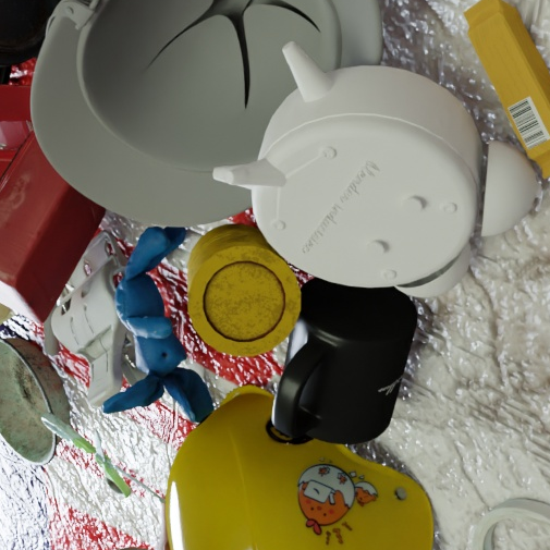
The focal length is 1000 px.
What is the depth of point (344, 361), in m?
0.616
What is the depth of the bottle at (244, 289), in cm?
68.5
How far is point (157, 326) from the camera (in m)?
0.786
